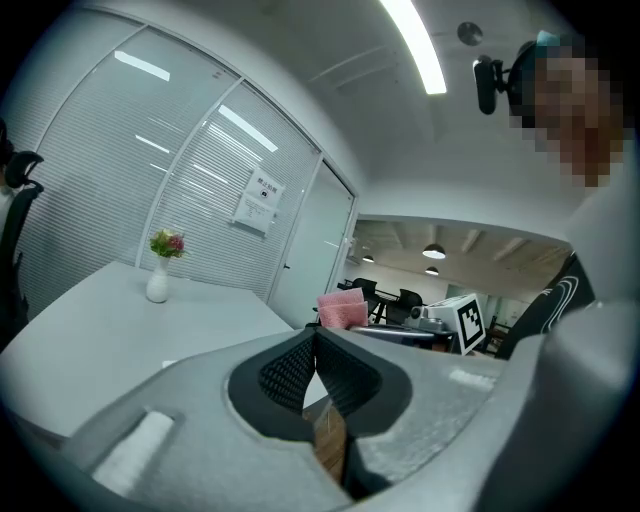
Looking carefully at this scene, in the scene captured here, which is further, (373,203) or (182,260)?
(373,203)

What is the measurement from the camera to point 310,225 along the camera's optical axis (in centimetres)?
186.7

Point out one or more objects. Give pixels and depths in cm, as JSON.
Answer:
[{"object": "cloth", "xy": [341, 309], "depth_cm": 17.4}]

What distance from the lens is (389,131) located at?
7.151 feet

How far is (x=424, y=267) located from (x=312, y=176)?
4.619 meters

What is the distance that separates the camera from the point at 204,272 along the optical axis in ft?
3.246

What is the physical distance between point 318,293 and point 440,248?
2.983 m

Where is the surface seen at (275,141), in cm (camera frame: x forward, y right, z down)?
(124.1, -43.1, -109.2)

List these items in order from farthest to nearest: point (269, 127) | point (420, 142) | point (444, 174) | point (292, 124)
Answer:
point (420, 142) → point (444, 174) → point (292, 124) → point (269, 127)

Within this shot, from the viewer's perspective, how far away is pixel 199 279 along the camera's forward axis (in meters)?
0.961

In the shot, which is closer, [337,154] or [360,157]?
[337,154]

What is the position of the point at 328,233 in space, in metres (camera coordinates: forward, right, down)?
(2.124, 0.124, -0.284)

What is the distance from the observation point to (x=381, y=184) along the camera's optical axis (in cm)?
248.1

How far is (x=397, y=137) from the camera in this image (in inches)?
87.41

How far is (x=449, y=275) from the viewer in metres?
4.047

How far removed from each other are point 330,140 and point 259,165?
1215 mm

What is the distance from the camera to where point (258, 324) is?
2.261ft

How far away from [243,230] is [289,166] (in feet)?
2.658
